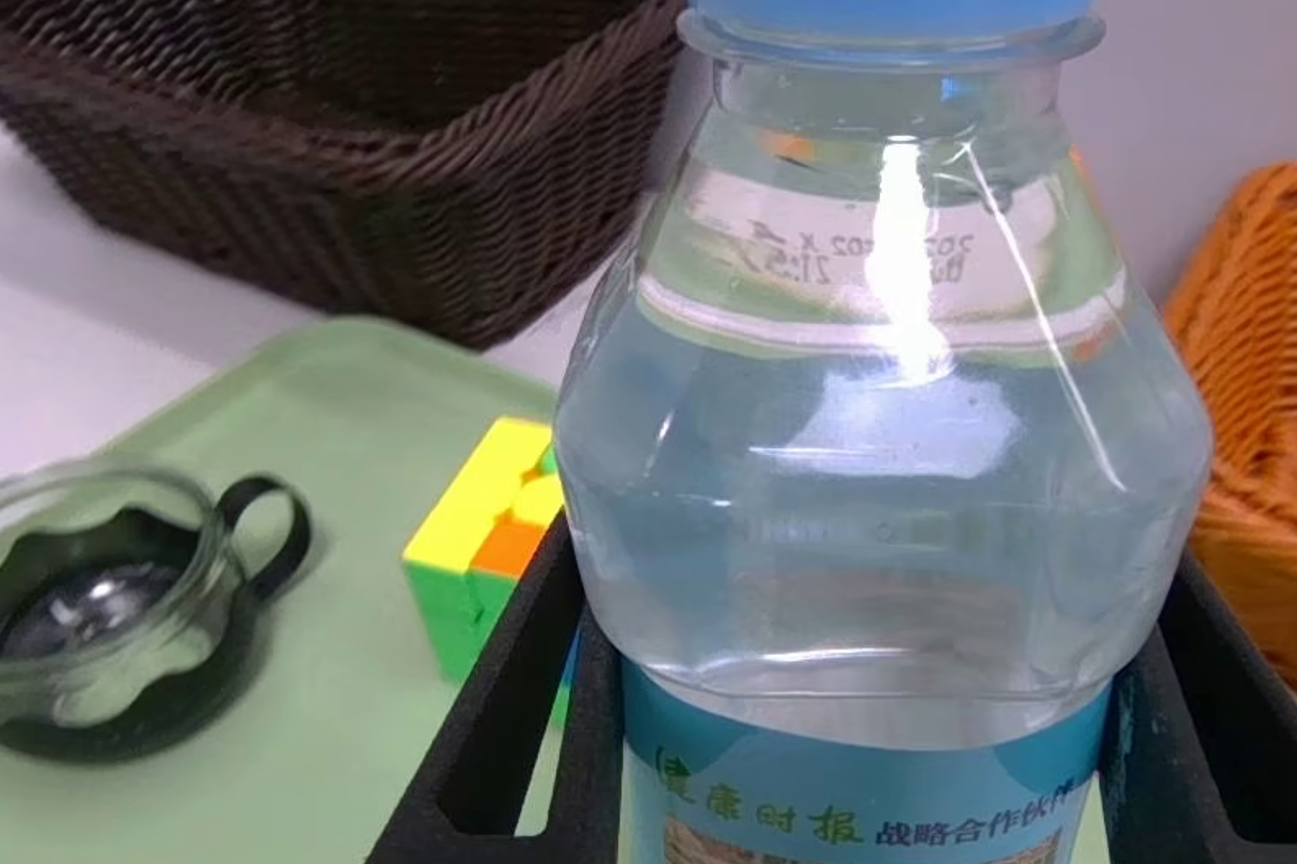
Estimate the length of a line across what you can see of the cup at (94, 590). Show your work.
Actual span: about 8.3 cm
Edges: (76, 762), (108, 459)
Apparent span = sqrt((108 - 76)^2 + (762 - 459)^2) = 305 px
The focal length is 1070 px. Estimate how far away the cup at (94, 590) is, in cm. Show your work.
Distance = focal length * actual span / apparent span = 1070 * 8.3 / 305 = 29.1 cm
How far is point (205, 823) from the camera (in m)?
0.270
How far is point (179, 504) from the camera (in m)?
0.291
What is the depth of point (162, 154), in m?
0.369
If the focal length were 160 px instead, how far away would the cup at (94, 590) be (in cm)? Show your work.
Distance = focal length * actual span / apparent span = 160 * 8.3 / 305 = 4.4 cm
